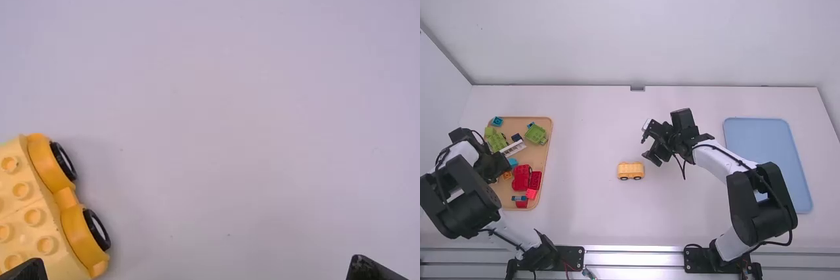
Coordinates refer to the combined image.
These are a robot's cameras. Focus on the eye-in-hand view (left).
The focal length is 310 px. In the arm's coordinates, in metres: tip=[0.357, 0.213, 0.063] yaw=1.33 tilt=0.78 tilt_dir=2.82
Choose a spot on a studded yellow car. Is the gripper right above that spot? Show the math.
Studded yellow car: at (27, 214)
Spot straight below the gripper: (186, 271)
Offset right in the picture ≈ -0.082 m
Offset up in the picture ≈ 0.028 m
Picture right, in the arm's axes = (cos(yaw), sin(yaw)) = (cos(1.33), sin(1.33)) = (0.238, 0.971)
Picture up, in the arm's axes = (-sin(yaw), cos(yaw)) = (-0.971, 0.238)
Move = offset right × picture right + offset up × picture up = -0.082 × (0.238, 0.971) + 0.028 × (-0.971, 0.238) = (-0.047, -0.073) m
Goal = tip + move = (0.357, 0.213) + (-0.047, -0.073) = (0.310, 0.140) m
Length of the move = √((-0.047)² + (-0.073)²) = 0.087 m
Lined up (within 0.02 m)? 0.087 ≥ 0.02, so no
